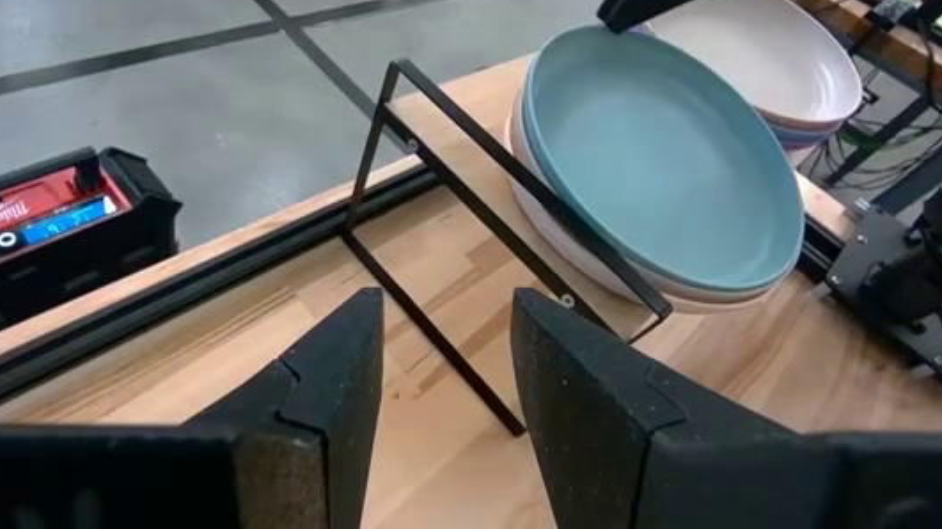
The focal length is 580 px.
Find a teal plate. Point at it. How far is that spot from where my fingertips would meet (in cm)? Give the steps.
Where the fingertips would meet: pixel (455, 315), depth ≈ 11.0 cm
Teal plate: pixel (657, 150), depth ≈ 36.1 cm
Forward = object depth - fingertip depth = 36.1 - 11.0 = 25.1 cm
Right of the fingertips ≈ 15.1 cm
Down from the fingertips ≈ -6.0 cm
Straight-line distance = √(forward² + right² + down²) = √(25.1² + 15.1² + (-6.0)²) = 29.9 cm
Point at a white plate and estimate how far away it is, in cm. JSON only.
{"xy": [740, 29], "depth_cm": 48.1}
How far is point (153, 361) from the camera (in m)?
0.365
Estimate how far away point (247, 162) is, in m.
1.683
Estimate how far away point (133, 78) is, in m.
1.787
